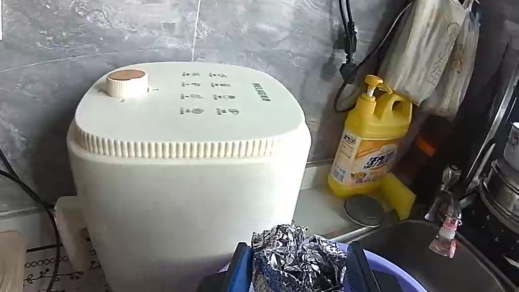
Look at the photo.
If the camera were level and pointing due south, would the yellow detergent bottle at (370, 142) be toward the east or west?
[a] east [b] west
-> [b]
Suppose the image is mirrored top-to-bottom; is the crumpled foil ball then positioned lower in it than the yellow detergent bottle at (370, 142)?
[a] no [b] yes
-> [a]
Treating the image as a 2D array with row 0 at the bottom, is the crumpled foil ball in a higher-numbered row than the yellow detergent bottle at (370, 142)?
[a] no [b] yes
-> [a]
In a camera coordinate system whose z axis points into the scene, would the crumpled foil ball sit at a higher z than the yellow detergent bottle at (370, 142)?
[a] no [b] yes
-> [a]
